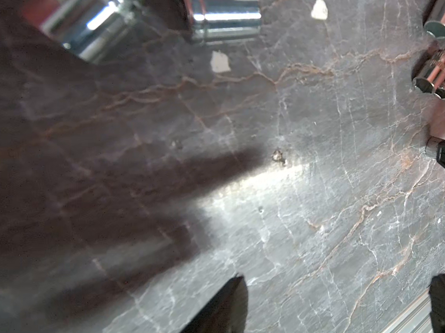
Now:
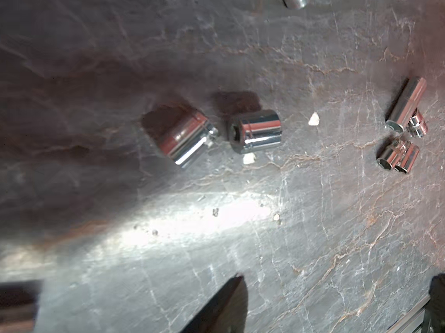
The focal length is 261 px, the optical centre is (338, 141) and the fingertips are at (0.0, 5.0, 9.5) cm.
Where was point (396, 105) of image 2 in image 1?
[438, 0]
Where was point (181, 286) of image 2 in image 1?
[144, 251]
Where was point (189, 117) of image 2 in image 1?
out of view
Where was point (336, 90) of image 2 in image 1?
out of view
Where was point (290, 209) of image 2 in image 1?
[296, 145]
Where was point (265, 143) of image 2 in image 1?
[229, 26]
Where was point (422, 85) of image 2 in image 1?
out of view
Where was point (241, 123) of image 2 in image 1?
out of view
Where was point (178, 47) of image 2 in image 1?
out of view
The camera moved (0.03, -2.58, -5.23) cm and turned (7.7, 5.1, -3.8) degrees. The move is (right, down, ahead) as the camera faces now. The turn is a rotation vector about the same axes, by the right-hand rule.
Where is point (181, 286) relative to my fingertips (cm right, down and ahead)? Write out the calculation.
Same point in image 1: (144, 251)
Lens distortion: small
With the camera's turn undone = (144, 251) rotated by (-7.7, -5.1, 3.8) degrees = (80, 290)
Shift in x = 80 − 181 = -101 px
Pixels from centre = 80 − 338 = -258 px
Depth = (focal length × move right − pixels from centre × move ahead) ÷ shift = (261 × 0.03 − (-258) × (-5.23)) ÷ (-101) = (7.83 − 1349.34) ÷ (-101) = -1341.51 ÷ (-101) = 13.3 cm
Right of the camera ≈ -8.0 cm
Down from the camera ≈ 6.9 cm
Offset = (right, down, depth) − fingertips = (-8.0, 6.9, 13.3) − (0.0, 5.0, 9.5) = (-8.0, 1.9, 3.8) cm
Between the fingers? no
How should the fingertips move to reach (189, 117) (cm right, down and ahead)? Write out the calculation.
Same point in image 1: out of view, so can't triangulate
Depth ≈ 11.1 cm
Right of the camera = (x − centre x) × depth ÷ focal length = (189 − 338) × 11.1 ÷ 261 = -6.3 cm
Down from the camera = (y − centre y) × depth ÷ focal length = (117 − 141) × 11.1 ÷ 261 = -1.0 cm
Offset = (right, down, depth) − fingertips = (-6.3, -1.0, 11.1) − (0.0, 5.0, 9.5) = (-6.3, -6.0, 1.6) cm
Between the fingers? no
